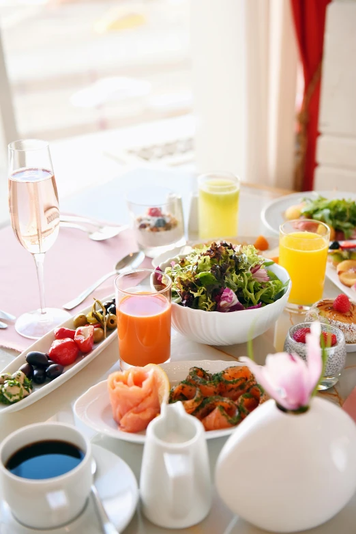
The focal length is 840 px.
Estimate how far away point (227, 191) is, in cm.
116.8
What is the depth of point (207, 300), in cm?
90.3
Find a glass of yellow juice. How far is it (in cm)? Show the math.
Location: (304, 260)
Endpoints: (304, 219), (304, 311)
Size in the image = 311 − 219 = 92 px
Real size ≈ 11.1 cm
Depth = focal length × real size / size in the image = 840 × 11.1 / 92 = 101.3 cm
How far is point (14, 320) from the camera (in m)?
0.99
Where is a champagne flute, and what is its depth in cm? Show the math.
Location: (34, 222)
Endpoints: (30, 139), (41, 336)
Size in the image = √((41 − 30)² + (336 − 139)²) = 197 px
Real size ≈ 21.9 cm
Depth = focal length × real size / size in the image = 840 × 21.9 / 197 = 93.4 cm
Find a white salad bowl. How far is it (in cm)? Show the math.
Location: (228, 321)
Endpoints: (173, 326), (284, 307)
Size in the image = √((284 − 173)² + (326 − 307)²) = 113 px
Real size ≈ 12.0 cm
Depth = focal length × real size / size in the image = 840 × 12.0 / 113 = 89.2 cm
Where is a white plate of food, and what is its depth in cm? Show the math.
Location: (176, 373)
Endpoints: (76, 417), (254, 377)
Size in the image = √((254 − 76)² + (417 − 377)²) = 182 px
Real size ≈ 17.6 cm
Depth = focal length × real size / size in the image = 840 × 17.6 / 182 = 81.2 cm
